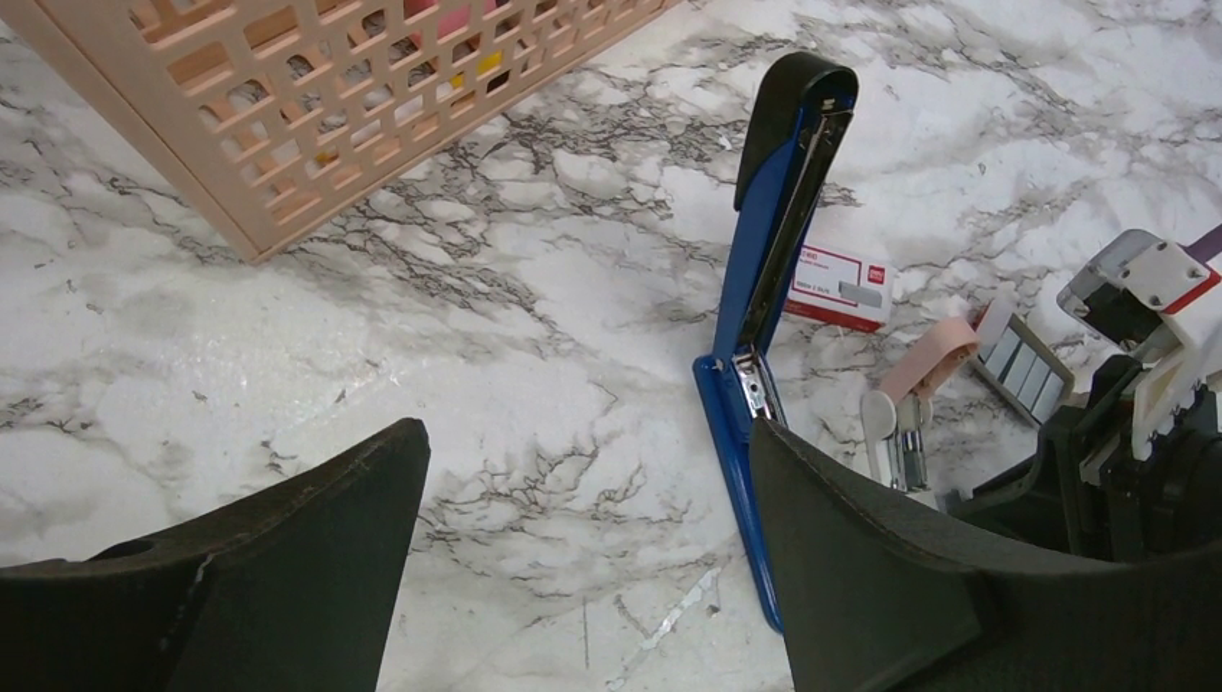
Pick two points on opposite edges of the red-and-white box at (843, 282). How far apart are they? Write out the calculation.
Real size ≈ 4.0 cm
Endpoints: (833, 323), (851, 253)
Size in pixels = sqrt((851 - 833)^2 + (323 - 253)^2) = 72 px
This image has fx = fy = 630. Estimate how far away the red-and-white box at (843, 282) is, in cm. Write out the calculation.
Depth = focal length * real size / size in pixels = 630 * 4.0 / 72 = 35.0 cm
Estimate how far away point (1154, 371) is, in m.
0.23
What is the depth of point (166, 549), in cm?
7.2
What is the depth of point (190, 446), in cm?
25.8
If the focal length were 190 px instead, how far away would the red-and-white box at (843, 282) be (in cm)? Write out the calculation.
Depth = focal length * real size / size in pixels = 190 * 4.0 / 72 = 10.6 cm
